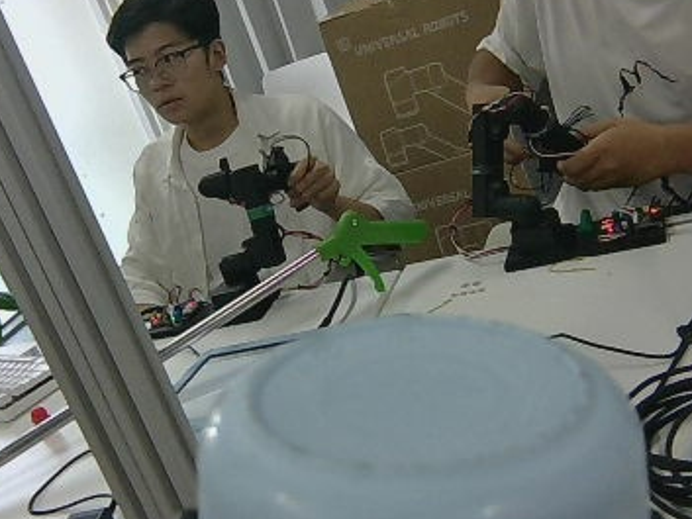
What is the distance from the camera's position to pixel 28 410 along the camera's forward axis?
127.7 centimetres

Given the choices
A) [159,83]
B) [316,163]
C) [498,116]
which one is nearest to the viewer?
[498,116]

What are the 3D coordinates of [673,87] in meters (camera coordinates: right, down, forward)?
(0.463, -0.244, 1.280)

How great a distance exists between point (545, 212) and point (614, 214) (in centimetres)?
8.4

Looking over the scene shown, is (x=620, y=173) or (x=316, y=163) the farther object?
(x=316, y=163)

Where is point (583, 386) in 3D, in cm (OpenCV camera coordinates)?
(3.0, 1.6, 11.5)

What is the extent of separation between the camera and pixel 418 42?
2.54 metres

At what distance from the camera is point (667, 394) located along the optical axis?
2.564ft

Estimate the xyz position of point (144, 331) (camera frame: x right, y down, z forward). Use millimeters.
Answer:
(-126, 45, 575)

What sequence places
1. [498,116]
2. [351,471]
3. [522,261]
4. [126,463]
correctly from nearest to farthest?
1. [351,471]
2. [126,463]
3. [522,261]
4. [498,116]

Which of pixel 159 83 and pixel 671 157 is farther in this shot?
pixel 159 83

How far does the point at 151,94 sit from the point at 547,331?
93.1 centimetres

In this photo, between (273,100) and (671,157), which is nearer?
(671,157)

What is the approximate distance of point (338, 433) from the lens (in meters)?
0.11

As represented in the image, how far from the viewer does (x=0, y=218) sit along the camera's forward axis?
536mm

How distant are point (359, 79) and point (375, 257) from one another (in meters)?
1.42

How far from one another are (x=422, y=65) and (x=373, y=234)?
1.44 metres

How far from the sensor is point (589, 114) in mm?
1405

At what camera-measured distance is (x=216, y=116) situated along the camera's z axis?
1.68 metres

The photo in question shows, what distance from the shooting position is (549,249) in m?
1.15

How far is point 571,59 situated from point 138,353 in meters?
1.02

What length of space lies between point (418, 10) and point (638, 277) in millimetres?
1639

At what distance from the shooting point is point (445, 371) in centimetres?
12.0
